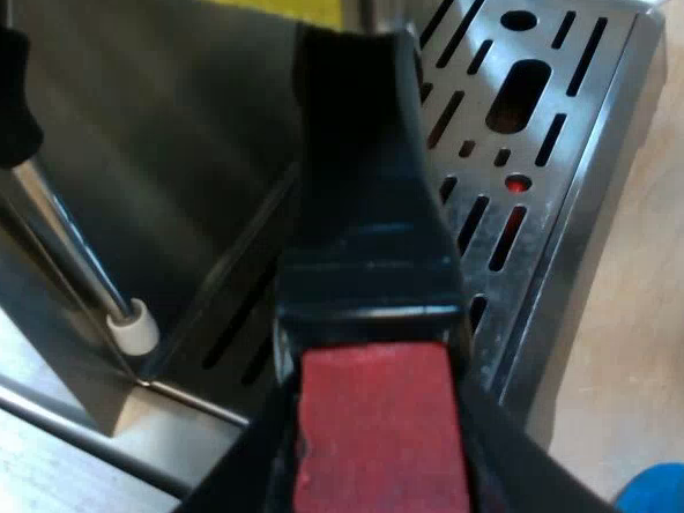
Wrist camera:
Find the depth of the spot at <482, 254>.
The depth is 26.6 cm.
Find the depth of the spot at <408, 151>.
The depth is 10.9 cm.
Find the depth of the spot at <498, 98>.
The depth is 32.5 cm.
